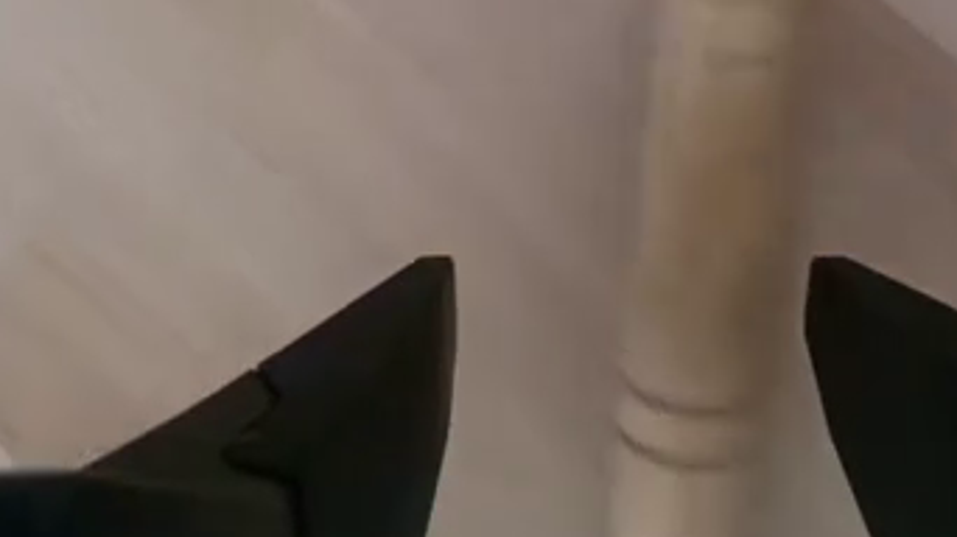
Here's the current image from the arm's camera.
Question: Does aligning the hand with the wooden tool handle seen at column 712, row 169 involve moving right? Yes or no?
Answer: yes

